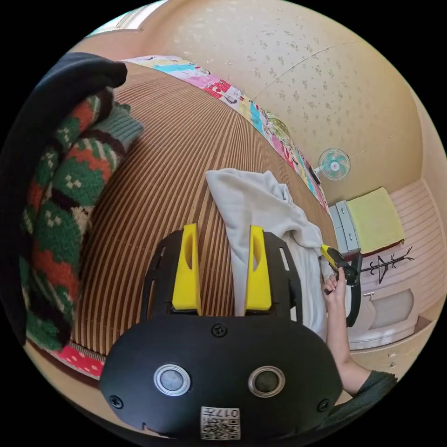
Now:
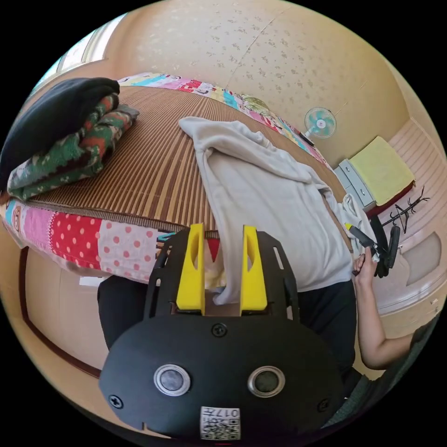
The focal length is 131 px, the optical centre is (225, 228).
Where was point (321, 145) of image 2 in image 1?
[326, 185]
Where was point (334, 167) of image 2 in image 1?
[330, 205]
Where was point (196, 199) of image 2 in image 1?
hidden
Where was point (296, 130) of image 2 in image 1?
[307, 163]
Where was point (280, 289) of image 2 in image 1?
on the gripper
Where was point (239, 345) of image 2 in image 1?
on the gripper
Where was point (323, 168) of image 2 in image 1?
[323, 215]
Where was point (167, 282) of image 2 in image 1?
on the gripper
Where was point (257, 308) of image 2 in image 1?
on the gripper
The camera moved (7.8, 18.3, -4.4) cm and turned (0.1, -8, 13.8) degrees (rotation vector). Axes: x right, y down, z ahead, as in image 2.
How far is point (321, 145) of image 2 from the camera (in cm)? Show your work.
Match in image 1: (326, 185)
Lens distortion: too large to triangulate
Estimated depth ≈ 137.7 cm
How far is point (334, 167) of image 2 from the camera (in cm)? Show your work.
Match in image 1: (330, 205)
Lens distortion: too large to triangulate
Estimated depth ≈ 166.4 cm
